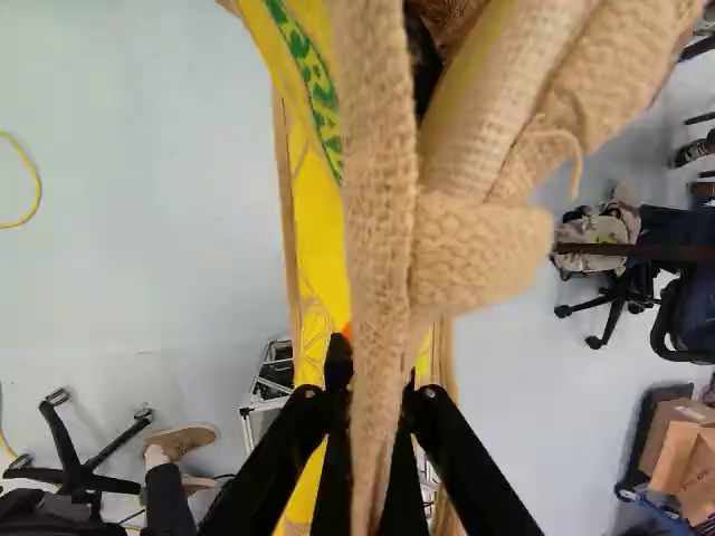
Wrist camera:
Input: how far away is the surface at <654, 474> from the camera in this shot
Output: 1.61 meters
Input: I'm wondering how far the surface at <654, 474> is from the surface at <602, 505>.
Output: 0.51 meters
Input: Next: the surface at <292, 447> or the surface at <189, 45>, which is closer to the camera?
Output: The surface at <292, 447>
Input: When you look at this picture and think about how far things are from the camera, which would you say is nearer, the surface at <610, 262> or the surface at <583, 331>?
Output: The surface at <610, 262>
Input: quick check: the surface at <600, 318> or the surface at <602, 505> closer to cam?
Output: The surface at <600, 318>
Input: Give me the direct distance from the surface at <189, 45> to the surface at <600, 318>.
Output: 2.41 meters
